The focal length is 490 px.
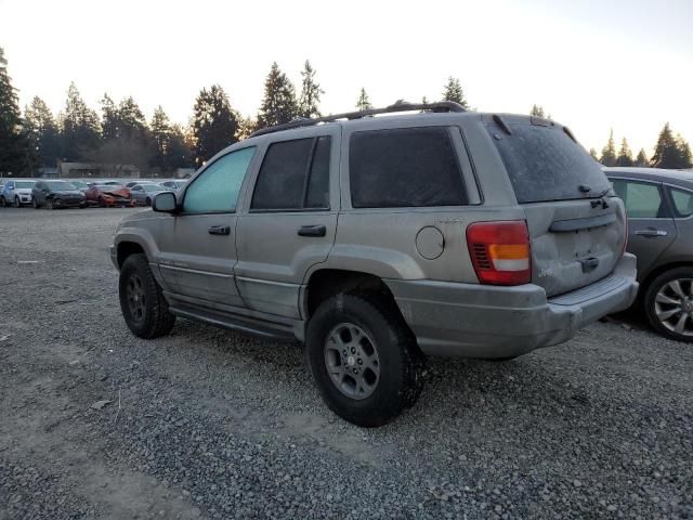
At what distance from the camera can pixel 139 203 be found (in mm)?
30172

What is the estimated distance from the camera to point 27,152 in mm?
53344

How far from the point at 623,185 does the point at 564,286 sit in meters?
2.95

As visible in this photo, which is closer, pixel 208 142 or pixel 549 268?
pixel 549 268

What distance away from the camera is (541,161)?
115 inches

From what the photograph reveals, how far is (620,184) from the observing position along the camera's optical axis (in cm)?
513

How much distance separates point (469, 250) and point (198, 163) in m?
73.5

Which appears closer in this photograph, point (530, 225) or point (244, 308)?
point (530, 225)

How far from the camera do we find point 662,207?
4.74 metres

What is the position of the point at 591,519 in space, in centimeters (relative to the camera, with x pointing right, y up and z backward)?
(110, -116, -222)

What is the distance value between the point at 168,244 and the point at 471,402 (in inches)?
112

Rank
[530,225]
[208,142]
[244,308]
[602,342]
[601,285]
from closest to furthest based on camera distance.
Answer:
1. [530,225]
2. [601,285]
3. [244,308]
4. [602,342]
5. [208,142]

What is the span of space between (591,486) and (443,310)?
1114 mm

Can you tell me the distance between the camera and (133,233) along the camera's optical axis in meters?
4.77

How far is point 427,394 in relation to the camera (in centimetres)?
346

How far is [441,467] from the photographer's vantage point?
2.64 m

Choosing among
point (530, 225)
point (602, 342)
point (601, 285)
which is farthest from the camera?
point (602, 342)

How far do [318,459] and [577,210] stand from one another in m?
2.07

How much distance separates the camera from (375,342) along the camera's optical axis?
112 inches

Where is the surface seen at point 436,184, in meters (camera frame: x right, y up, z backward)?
(0.50, 0.41, -2.72)

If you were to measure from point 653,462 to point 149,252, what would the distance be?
13.5 ft

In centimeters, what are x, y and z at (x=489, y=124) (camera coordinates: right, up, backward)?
(81, 77, -281)

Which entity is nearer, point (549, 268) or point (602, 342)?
point (549, 268)
